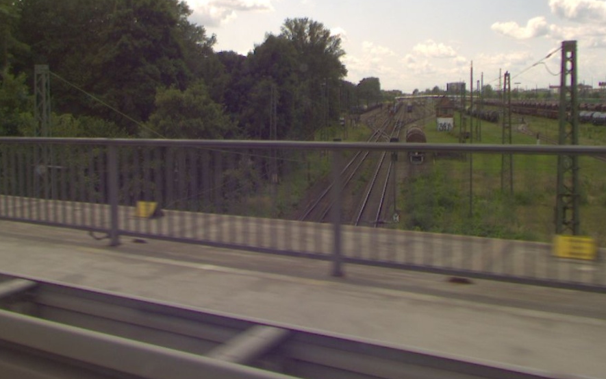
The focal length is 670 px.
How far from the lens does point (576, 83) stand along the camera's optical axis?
67.0 ft

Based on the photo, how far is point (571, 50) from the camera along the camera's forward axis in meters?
20.3

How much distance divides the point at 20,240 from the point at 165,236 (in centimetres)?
180

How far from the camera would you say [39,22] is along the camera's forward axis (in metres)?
65.6

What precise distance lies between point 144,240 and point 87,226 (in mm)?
595

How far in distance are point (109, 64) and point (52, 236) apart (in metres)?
58.4

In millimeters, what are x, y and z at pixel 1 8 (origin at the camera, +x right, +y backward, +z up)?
(-24456, -51722, 14001)

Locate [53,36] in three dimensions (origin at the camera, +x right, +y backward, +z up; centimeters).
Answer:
(-2549, -6559, 1488)

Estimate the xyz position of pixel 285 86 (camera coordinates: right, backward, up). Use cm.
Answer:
(-213, -7704, 1140)

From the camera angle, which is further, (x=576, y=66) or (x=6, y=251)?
(x=576, y=66)

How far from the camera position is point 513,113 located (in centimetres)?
6181

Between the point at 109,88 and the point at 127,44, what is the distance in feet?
14.5

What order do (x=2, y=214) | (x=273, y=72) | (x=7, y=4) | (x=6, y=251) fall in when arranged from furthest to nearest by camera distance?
1. (x=273, y=72)
2. (x=7, y=4)
3. (x=2, y=214)
4. (x=6, y=251)

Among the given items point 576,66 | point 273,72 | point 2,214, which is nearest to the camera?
point 2,214

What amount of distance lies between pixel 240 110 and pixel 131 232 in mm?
72667

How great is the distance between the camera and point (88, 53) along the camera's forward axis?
216 ft

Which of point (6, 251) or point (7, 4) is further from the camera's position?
point (7, 4)

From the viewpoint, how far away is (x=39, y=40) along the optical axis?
6775 cm

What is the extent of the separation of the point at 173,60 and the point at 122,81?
5704 millimetres

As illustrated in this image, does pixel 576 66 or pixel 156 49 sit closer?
pixel 576 66

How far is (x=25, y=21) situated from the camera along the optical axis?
2574 inches

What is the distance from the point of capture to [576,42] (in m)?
20.2

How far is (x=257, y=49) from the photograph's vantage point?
77505mm
